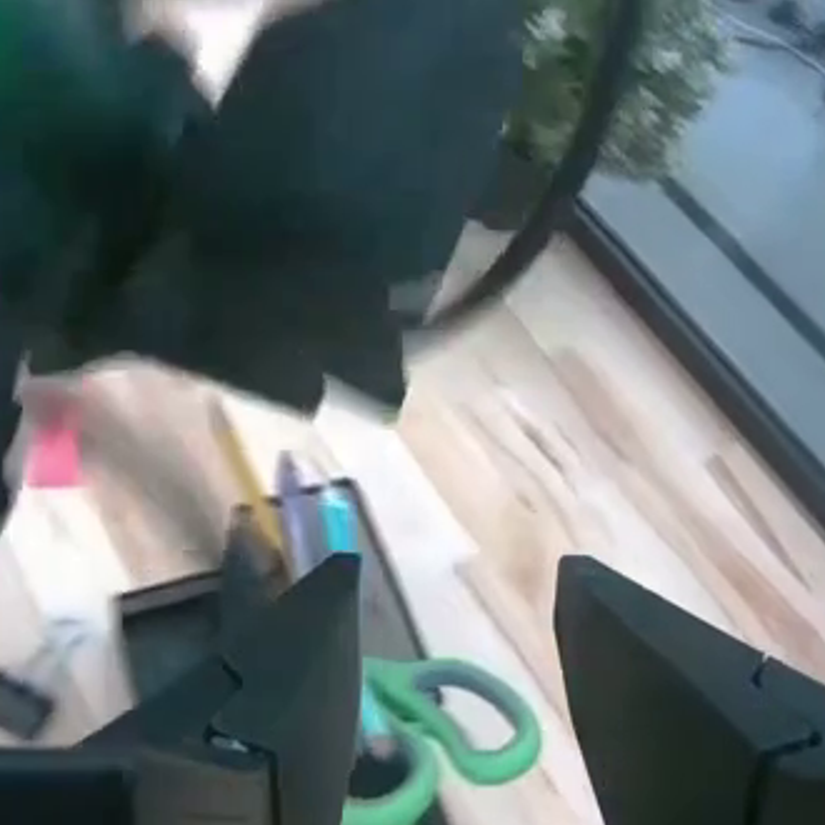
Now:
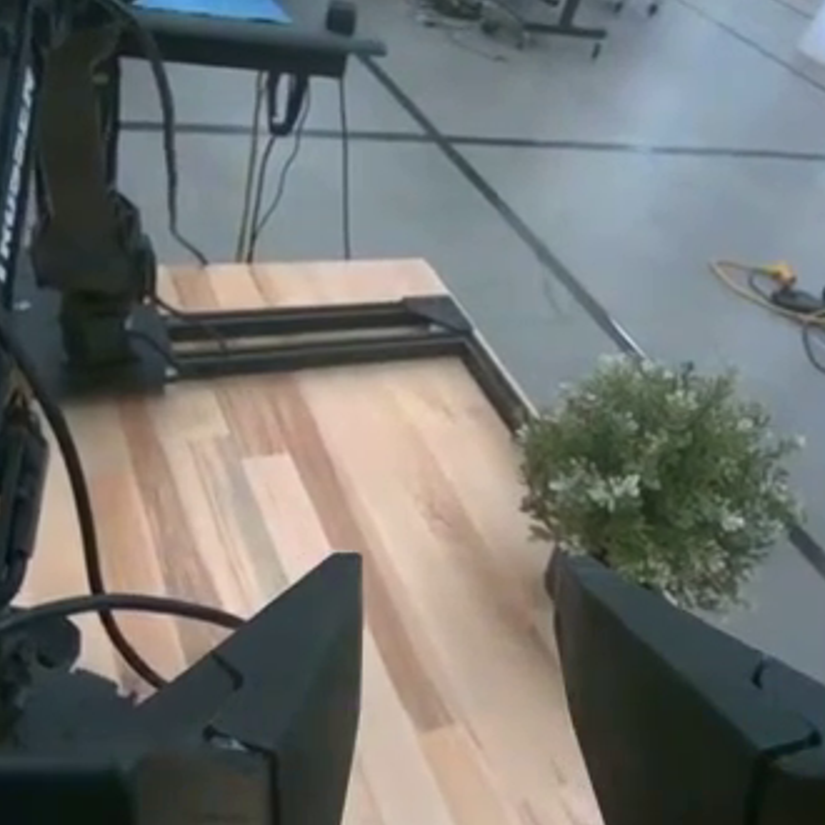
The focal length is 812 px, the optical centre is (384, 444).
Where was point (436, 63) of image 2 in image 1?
out of view
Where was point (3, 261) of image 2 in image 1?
moved
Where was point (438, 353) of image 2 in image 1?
out of view
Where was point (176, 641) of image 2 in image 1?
hidden
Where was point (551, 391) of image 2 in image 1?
hidden
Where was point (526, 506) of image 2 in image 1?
hidden
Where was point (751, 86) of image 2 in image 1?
out of view
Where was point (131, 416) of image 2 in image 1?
out of view
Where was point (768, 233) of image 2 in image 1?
out of view
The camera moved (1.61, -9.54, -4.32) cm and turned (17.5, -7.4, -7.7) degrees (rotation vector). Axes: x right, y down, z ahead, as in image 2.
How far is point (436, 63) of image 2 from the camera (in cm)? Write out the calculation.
Same point in image 1: out of view, so can't triangulate
Depth ≈ 400.8 cm
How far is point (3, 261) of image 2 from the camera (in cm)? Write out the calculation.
Same point in image 1: it moved, so can't triangulate
Depth ≈ 30.7 cm
